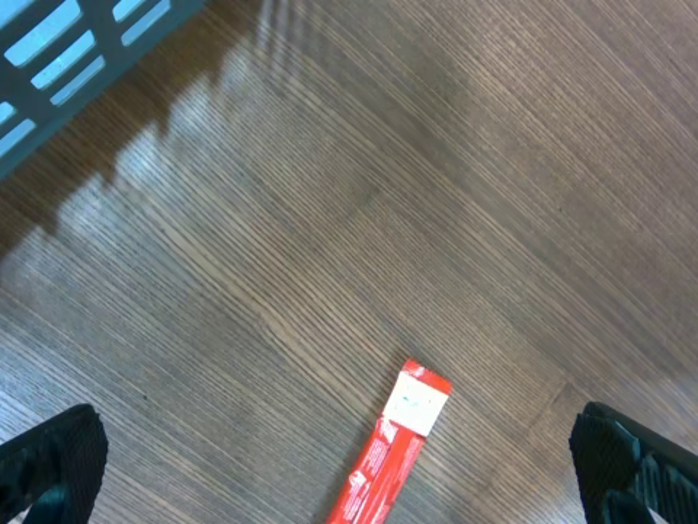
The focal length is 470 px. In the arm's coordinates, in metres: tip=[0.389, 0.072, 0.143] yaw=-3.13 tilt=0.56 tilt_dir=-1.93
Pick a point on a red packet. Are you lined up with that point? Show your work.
Red packet: at (419, 395)
Spot straight below the gripper: (272, 345)
Gap right in the image ~ 0.080 m
Gap up in the image ~ -0.027 m
Image right, in the arm's axes = (cos(yaw), sin(yaw)) = (cos(-3.13), sin(-3.13)) = (-1.000, -0.012)
Image up, in the arm's axes = (-sin(yaw), cos(yaw)) = (0.012, -1.000)
Move = gap right * image right + gap up * image up = 0.080 * (-1.000, -0.012) + (-0.027) * (0.012, -1.000) = (-0.080, 0.026) m
Goal = tip + move = (0.389, 0.072) + (-0.080, 0.026) = (0.309, 0.098) m
Distance to move = sqrt((-0.080)**2 + 0.026**2) = 0.084 m
Lined up (within 0.02 m)? 0.084 >= 0.02, so no
